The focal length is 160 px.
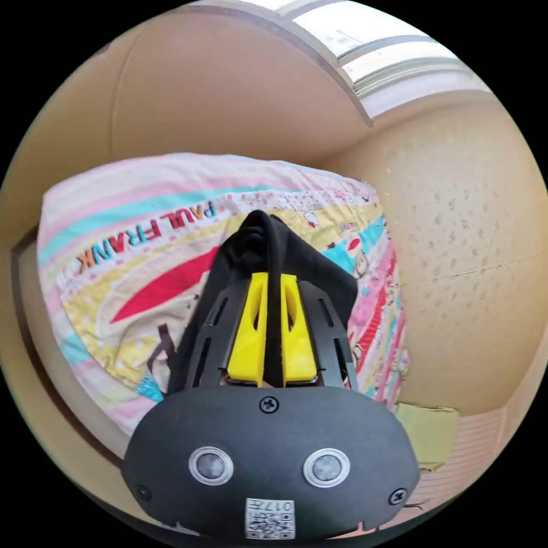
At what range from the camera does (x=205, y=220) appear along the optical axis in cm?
22.4

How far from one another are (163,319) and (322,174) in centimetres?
65.0

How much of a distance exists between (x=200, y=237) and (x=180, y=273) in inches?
2.36

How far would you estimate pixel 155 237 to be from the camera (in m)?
0.174

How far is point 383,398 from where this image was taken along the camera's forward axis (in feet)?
2.696

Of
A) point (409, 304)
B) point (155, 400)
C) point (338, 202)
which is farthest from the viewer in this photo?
point (409, 304)

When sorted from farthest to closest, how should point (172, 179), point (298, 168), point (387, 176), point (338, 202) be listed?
point (387, 176)
point (338, 202)
point (298, 168)
point (172, 179)

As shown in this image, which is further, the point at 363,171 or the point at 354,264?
the point at 363,171

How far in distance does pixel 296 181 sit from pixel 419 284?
1571 millimetres

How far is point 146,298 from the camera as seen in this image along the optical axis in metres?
0.161

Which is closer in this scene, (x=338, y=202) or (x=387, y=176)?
(x=338, y=202)

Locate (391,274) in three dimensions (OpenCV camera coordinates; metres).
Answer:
(0.900, -0.029, 1.084)

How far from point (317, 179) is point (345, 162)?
1149 millimetres

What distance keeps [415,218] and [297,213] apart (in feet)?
4.443

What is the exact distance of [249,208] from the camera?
282 mm

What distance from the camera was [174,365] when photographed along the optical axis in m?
0.167

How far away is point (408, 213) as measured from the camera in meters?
1.049

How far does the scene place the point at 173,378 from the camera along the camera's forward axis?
0.530 feet

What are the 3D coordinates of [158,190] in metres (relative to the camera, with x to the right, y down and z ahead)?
(-0.174, -0.128, 0.176)

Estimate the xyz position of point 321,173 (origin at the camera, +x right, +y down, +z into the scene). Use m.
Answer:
(0.171, -0.400, 0.526)

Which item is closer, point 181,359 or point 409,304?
point 181,359

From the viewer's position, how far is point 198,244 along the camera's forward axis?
0.215 metres

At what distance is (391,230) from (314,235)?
1269 millimetres
